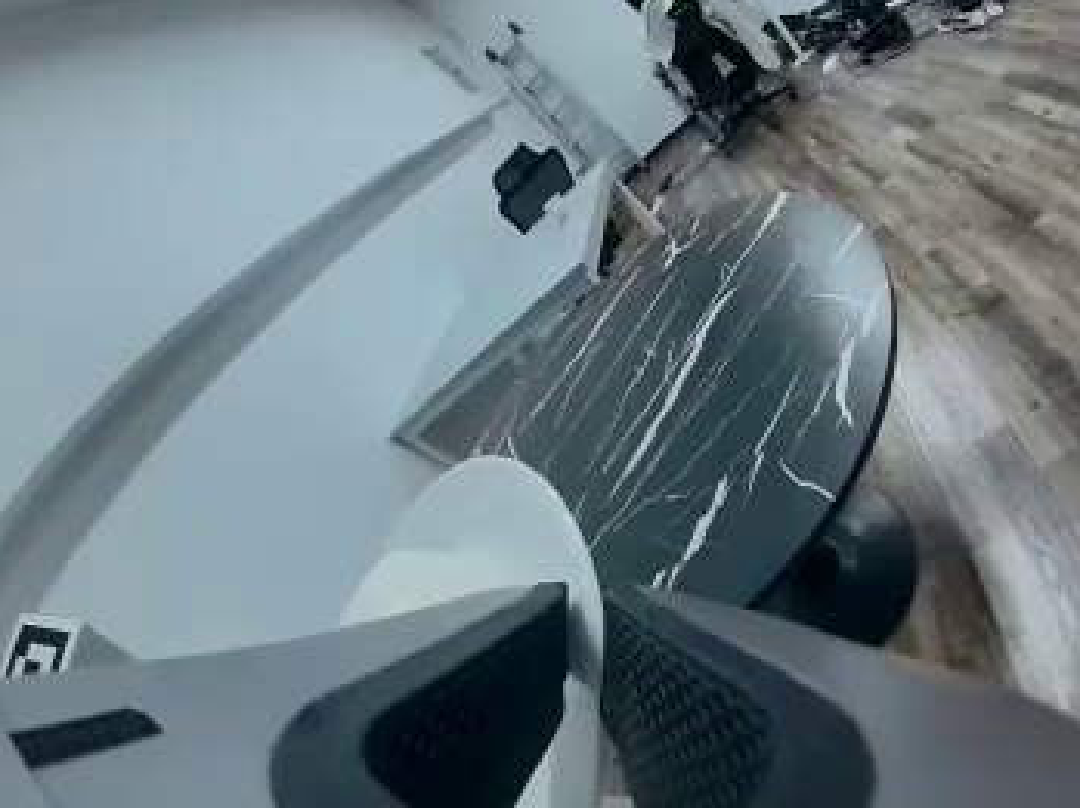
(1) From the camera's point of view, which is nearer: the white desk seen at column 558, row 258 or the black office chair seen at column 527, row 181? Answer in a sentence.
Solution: Measured from the camera, the closer of the white desk seen at column 558, row 258 and the black office chair seen at column 527, row 181 is the white desk.
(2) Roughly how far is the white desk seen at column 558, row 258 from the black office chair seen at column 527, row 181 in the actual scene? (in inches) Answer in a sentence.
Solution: The straight-line distance between the white desk seen at column 558, row 258 and the black office chair seen at column 527, row 181 is 56.7 in.
